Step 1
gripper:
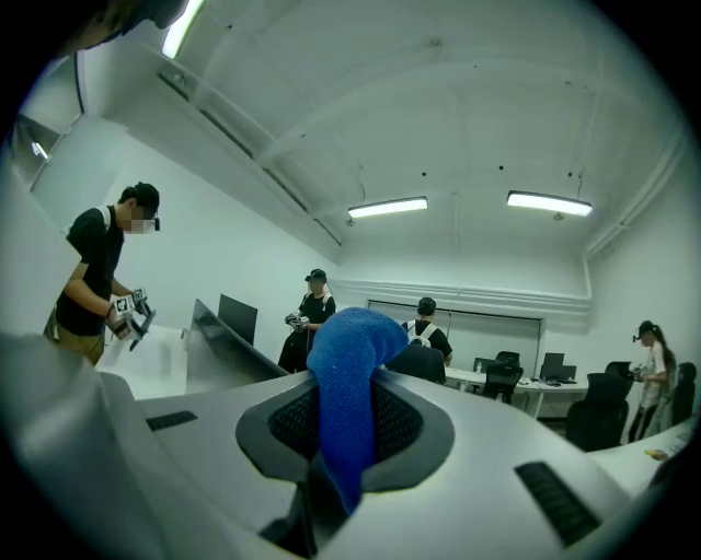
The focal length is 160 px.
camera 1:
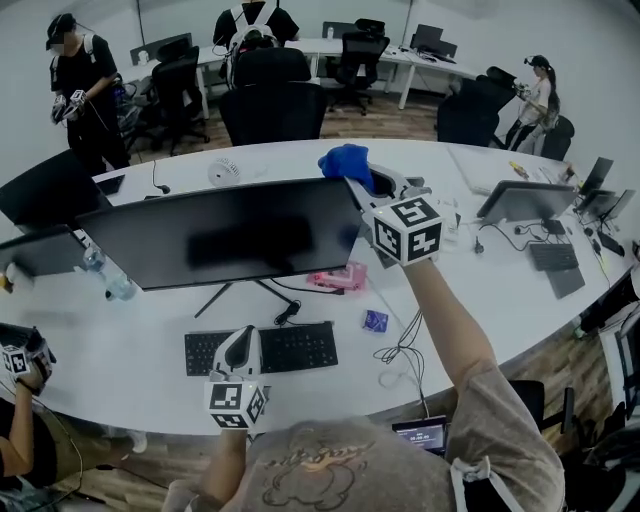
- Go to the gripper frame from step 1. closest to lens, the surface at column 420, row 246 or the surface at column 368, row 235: The surface at column 420, row 246.
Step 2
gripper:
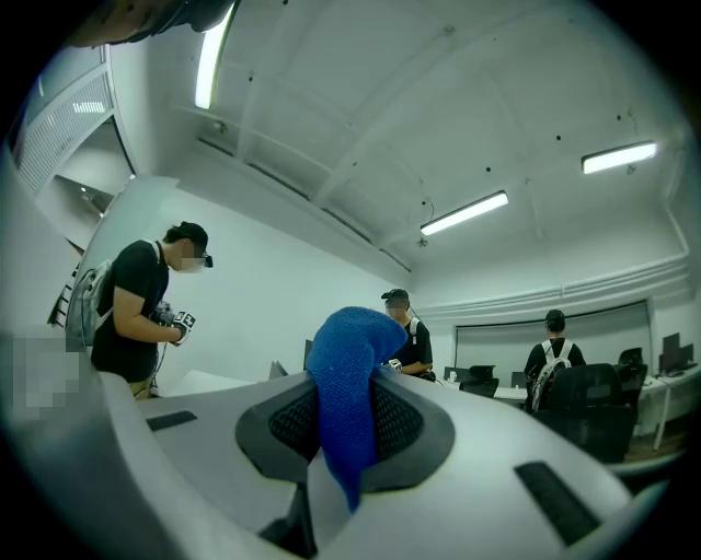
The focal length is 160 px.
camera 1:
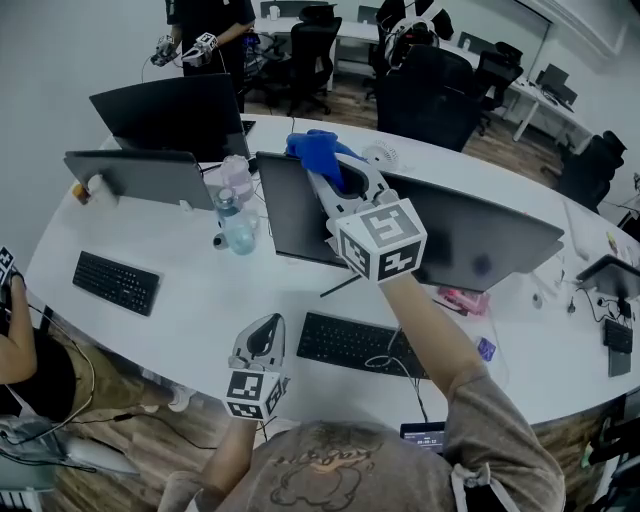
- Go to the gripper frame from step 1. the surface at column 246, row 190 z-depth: 2.2 m.
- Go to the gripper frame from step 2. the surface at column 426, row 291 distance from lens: 3.6 m.
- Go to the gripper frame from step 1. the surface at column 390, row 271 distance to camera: 3.6 m.
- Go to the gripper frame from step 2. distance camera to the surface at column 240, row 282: 1.8 m.
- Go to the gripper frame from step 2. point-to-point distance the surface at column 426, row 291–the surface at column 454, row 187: 2.2 m.
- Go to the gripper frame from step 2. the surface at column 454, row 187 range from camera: 2.0 m.
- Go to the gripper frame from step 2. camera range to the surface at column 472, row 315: 2.6 m.
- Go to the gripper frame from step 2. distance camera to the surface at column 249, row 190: 2.2 m.
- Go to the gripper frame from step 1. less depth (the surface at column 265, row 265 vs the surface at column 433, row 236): The surface at column 265, row 265.
